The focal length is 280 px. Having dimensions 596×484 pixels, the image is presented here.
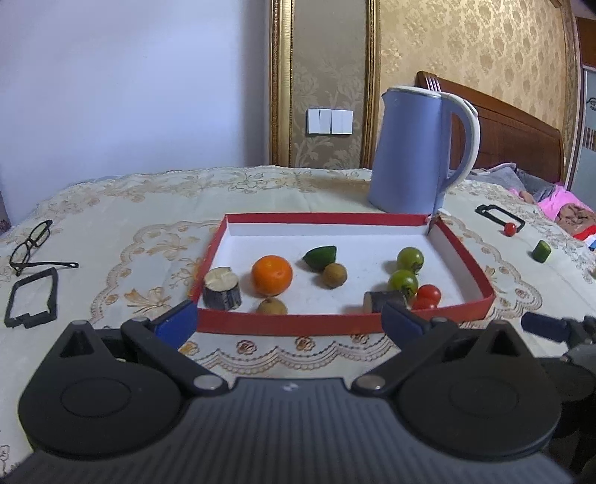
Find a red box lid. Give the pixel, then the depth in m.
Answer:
(283, 323), 0.230 m

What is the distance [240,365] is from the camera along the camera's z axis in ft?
0.70

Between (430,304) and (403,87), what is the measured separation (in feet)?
1.16

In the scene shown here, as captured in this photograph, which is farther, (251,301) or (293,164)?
(293,164)

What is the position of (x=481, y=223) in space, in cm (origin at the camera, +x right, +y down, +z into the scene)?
(38.2, -2.6, 46.2)

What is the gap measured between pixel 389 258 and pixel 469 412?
12.67 inches

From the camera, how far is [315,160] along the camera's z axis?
970mm

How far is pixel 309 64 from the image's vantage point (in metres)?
0.80

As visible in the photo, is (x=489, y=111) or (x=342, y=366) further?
(x=489, y=111)

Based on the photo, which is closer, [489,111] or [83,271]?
[83,271]

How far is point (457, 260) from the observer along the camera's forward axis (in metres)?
0.32

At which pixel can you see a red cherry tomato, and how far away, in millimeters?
[509,229], 411 millimeters

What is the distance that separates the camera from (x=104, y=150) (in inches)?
32.32

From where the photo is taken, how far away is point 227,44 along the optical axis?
77.3 cm

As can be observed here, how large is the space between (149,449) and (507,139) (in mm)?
1756

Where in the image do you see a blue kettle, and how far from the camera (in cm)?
(414, 149), 41.6 cm

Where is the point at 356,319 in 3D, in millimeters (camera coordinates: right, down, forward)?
(56, 71, 227)

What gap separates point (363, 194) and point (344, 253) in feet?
0.78

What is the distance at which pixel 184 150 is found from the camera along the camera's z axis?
91.2 centimetres

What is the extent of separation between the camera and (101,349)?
66mm
